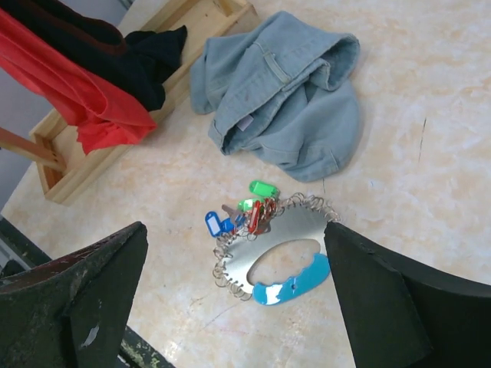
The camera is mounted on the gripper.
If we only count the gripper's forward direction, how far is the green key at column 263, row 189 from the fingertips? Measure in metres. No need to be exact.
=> 0.22 metres.
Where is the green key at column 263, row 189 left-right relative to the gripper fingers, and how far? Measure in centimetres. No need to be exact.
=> 3 centimetres to the right.
